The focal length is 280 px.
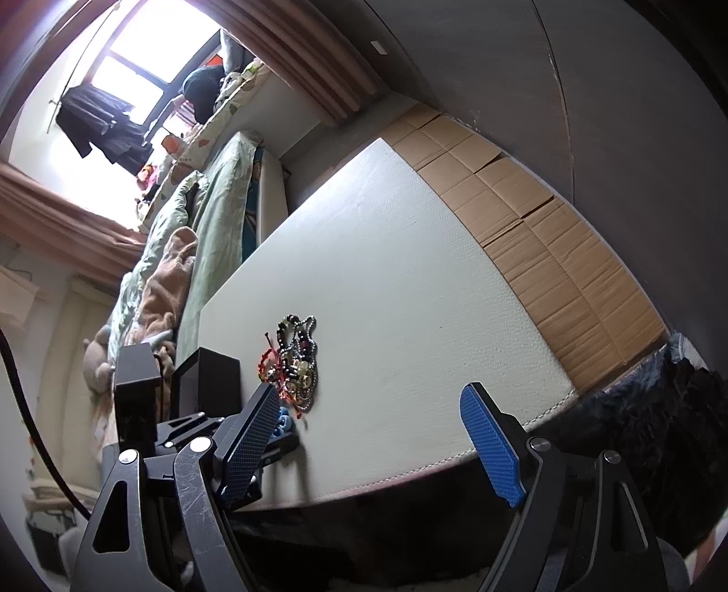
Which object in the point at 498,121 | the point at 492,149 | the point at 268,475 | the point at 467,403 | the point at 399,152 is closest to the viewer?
the point at 467,403

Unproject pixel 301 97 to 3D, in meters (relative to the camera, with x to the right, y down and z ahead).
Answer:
(-0.367, -1.184, 1.172)

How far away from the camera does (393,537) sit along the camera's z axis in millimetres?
473

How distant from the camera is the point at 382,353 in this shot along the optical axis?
0.209m

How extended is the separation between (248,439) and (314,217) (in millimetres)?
308

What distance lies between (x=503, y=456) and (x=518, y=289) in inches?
23.71

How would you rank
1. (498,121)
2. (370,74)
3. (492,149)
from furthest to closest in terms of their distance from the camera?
(370,74) > (492,149) > (498,121)

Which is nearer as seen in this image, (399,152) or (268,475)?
(268,475)

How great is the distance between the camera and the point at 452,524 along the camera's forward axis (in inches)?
16.87

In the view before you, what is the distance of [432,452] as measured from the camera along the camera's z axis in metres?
0.156

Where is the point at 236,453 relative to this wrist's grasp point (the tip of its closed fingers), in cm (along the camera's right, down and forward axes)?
(-4.2, 0.7, -5.7)

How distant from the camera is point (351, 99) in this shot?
4.140 ft

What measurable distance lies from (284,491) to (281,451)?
47 millimetres

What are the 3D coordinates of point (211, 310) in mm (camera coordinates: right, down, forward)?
(-278, -4, 444)

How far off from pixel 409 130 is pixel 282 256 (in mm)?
1064

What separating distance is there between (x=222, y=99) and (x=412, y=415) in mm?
2029

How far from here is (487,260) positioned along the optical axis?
0.179 meters

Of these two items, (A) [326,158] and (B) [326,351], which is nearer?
(B) [326,351]

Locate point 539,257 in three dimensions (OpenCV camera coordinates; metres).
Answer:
(0.408, -0.134, 0.572)

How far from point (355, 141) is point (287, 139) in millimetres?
542

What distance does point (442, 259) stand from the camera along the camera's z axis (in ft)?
0.669

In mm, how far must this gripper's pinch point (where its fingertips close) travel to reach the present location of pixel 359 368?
89

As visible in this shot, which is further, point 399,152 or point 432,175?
point 399,152

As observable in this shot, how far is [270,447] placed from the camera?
204 millimetres

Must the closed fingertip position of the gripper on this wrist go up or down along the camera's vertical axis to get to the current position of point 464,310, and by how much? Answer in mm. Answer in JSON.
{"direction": "up", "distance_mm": 38}

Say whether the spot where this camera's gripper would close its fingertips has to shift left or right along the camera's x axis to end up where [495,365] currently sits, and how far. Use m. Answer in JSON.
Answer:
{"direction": "right", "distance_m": 0.075}

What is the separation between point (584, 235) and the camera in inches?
20.04
